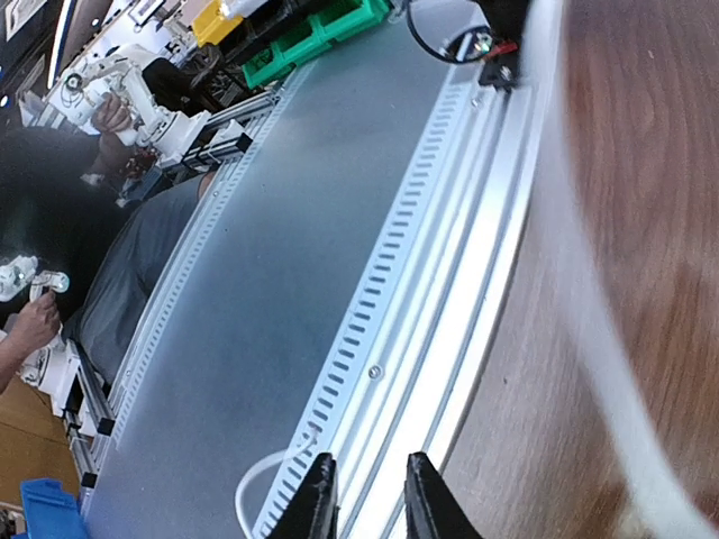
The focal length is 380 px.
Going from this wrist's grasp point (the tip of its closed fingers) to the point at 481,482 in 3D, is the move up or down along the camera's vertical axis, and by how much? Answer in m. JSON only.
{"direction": "down", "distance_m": 0.077}

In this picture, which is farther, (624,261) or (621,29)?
(621,29)

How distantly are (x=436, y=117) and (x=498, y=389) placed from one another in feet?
0.93

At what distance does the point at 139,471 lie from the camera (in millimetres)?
397

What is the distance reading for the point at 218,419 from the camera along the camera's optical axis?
354mm

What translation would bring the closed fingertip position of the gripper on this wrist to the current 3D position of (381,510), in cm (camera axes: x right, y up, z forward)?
(1.0, -11.2, 13.3)

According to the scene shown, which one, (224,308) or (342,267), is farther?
(224,308)

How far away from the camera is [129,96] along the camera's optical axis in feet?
2.39

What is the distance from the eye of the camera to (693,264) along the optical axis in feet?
0.58

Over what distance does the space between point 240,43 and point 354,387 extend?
0.72 meters

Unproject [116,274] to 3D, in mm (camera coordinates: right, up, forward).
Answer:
(-590, -17, 773)

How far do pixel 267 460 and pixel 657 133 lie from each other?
0.42 meters

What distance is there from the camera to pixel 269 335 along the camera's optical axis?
367 mm

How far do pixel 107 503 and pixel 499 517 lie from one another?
569 millimetres

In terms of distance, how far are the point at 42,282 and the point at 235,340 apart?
676mm

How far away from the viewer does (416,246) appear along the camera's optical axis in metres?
0.31

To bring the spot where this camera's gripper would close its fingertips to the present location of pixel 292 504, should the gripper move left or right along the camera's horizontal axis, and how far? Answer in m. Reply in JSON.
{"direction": "left", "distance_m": 0.016}

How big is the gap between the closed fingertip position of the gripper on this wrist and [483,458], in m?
0.15

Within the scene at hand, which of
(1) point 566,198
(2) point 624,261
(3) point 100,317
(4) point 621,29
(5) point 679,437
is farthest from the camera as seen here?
(3) point 100,317

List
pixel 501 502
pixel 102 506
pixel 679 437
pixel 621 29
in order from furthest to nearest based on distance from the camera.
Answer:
pixel 102 506, pixel 621 29, pixel 501 502, pixel 679 437

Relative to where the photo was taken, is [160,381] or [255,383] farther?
[160,381]

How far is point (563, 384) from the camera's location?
0.661 feet

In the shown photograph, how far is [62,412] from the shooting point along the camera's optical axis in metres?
0.61

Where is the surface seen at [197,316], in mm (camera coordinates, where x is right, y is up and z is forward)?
(-222, -65, 469)

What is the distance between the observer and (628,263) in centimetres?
20.7

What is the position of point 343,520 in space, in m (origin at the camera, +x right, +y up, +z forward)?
(-0.016, -0.183, 0.234)

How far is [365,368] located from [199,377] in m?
0.23
